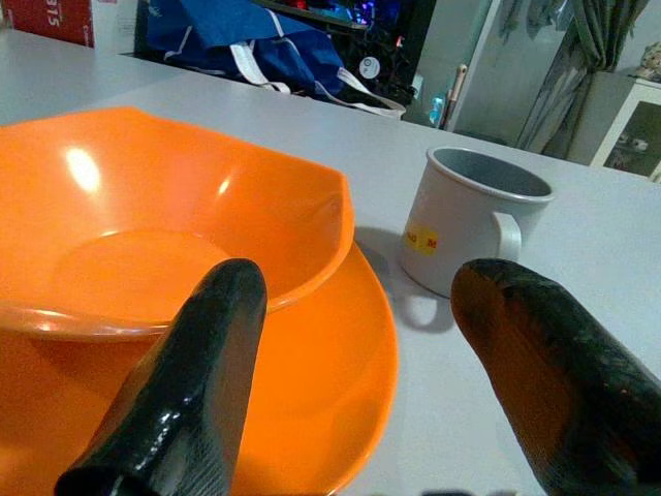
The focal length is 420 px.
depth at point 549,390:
6.6 centimeters
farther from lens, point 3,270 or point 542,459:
point 3,270
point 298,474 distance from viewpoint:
13.3 centimeters
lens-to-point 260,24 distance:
75.4 centimeters
